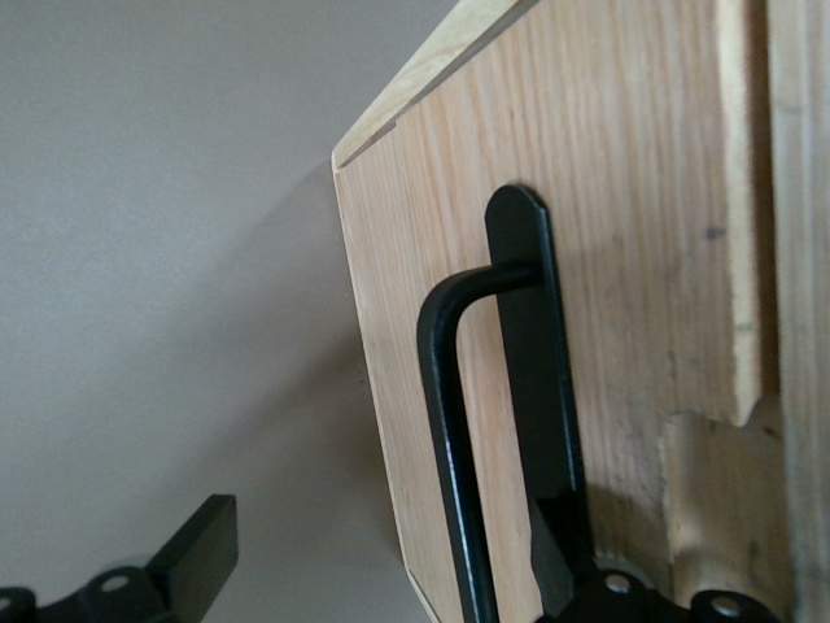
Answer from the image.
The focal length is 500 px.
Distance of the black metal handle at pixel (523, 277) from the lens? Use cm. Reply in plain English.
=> I'd say 12.9 cm.
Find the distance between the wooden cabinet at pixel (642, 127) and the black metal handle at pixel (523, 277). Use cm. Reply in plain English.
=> Around 4.6 cm, point to point.
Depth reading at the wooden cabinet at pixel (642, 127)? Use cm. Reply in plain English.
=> The depth is 9.3 cm.
